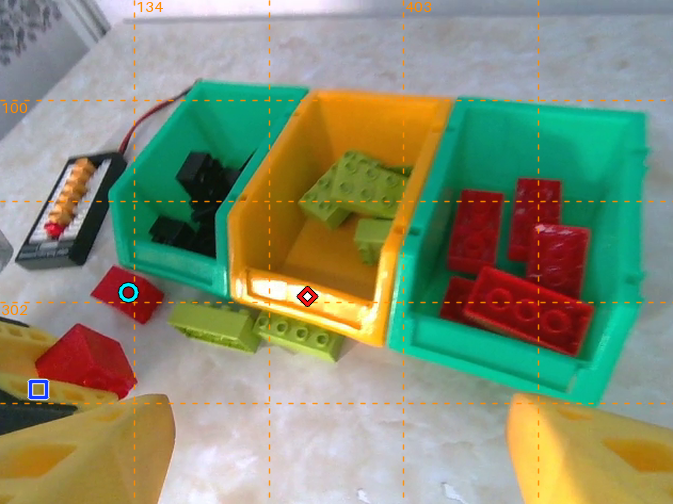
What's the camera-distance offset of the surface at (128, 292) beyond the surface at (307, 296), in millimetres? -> 55mm
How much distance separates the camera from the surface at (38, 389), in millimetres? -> 189mm
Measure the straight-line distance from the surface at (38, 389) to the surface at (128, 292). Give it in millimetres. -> 154mm
